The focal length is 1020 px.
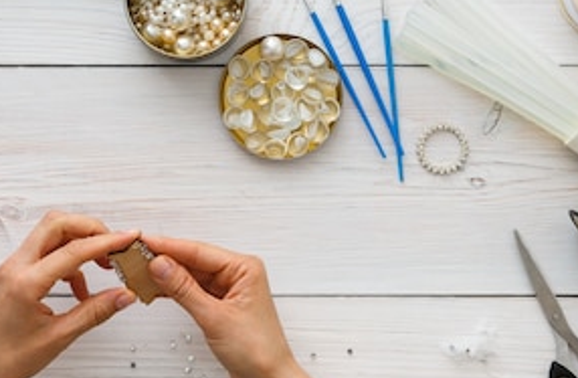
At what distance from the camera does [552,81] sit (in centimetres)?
128

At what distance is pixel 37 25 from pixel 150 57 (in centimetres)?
15

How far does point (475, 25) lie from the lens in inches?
50.2

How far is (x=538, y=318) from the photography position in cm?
132

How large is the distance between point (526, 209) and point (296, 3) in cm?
39

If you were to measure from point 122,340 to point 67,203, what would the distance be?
185mm

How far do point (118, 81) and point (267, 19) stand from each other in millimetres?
204

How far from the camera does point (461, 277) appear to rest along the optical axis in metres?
1.31

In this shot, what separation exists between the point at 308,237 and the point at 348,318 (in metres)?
0.11

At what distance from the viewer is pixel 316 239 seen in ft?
4.23

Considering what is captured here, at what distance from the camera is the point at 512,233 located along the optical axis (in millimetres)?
1311

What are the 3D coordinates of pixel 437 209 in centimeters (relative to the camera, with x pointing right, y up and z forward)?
(18, -2, 130)

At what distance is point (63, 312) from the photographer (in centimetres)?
125

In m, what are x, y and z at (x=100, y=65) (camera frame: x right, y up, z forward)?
(-0.24, 0.15, 1.26)

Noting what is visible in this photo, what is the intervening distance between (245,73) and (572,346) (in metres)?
0.52

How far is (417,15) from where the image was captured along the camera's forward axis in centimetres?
128

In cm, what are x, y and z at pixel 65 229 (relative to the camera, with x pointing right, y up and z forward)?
(-26, -5, 116)

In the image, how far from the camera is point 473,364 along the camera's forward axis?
131 cm
